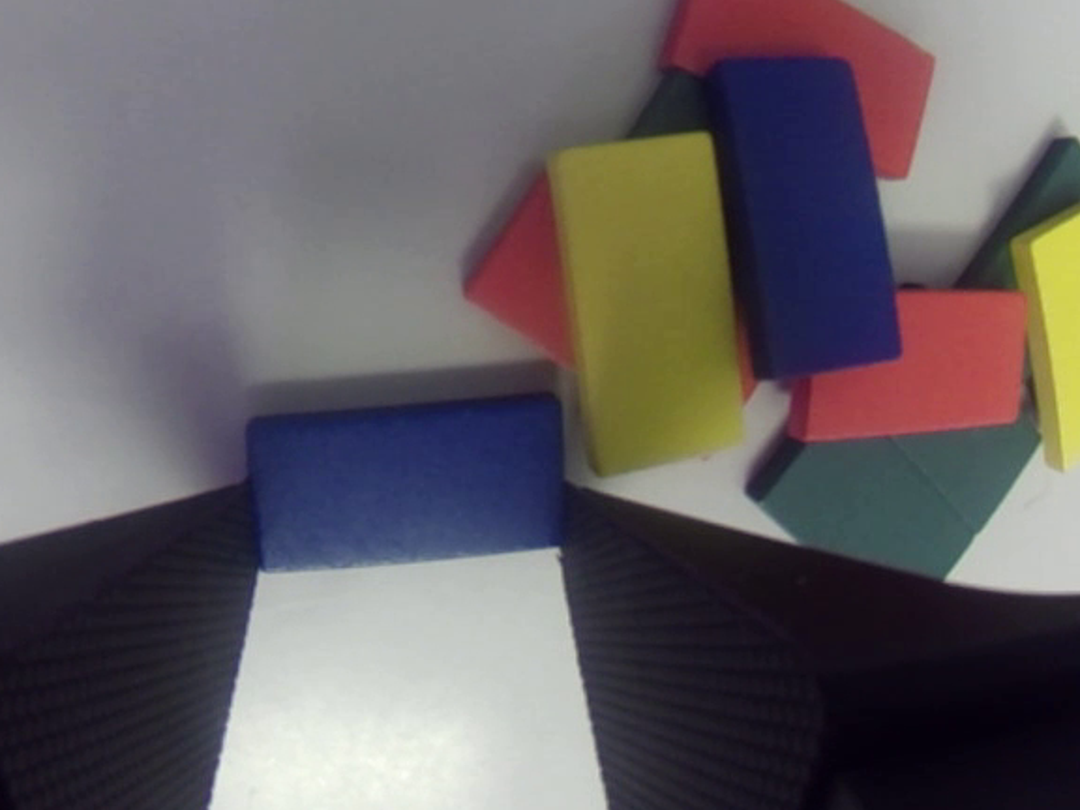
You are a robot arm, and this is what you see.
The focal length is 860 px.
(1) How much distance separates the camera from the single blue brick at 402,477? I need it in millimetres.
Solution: about 136 mm
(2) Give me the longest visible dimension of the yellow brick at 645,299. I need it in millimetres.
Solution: about 42 mm
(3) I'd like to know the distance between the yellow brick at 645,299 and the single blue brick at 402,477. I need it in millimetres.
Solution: about 53 mm
